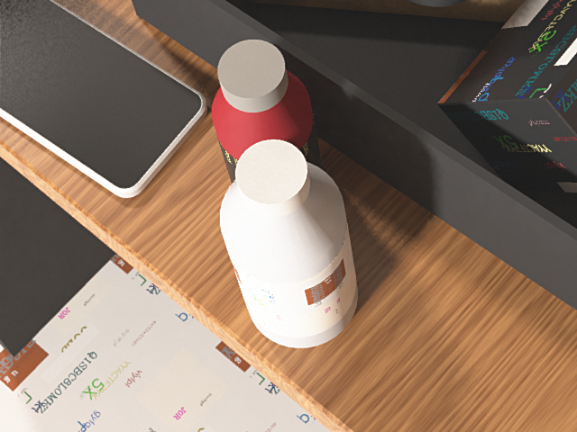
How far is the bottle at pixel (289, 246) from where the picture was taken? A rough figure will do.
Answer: 661 mm
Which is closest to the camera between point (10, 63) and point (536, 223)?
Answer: Point (536, 223)
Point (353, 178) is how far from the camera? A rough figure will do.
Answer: 791 mm
